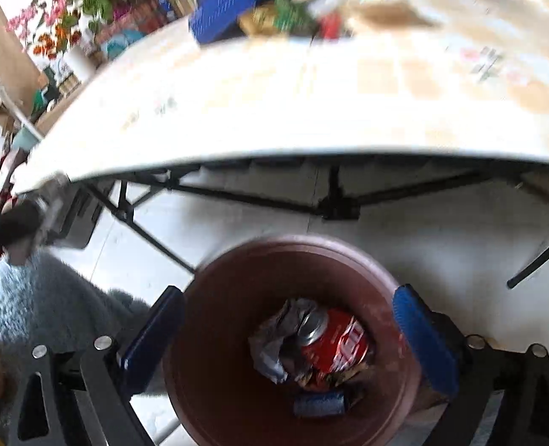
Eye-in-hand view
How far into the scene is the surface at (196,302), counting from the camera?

Around 28.4 cm.

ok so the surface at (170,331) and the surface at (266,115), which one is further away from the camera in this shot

The surface at (266,115).

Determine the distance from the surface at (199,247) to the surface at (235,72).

Around 62.3 cm.

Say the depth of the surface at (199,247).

Around 74.4 cm.

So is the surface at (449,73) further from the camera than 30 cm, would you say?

No.

